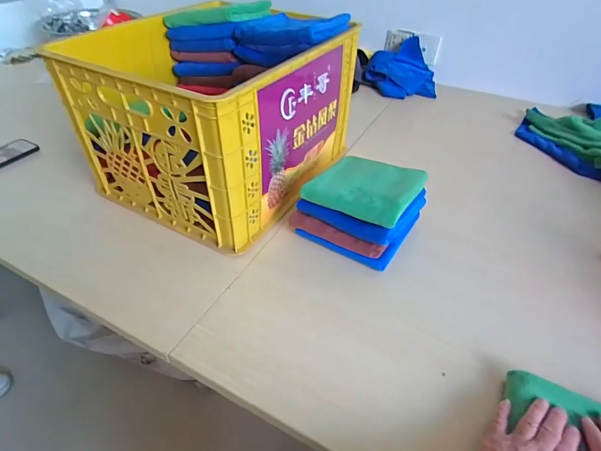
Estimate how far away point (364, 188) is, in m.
0.629
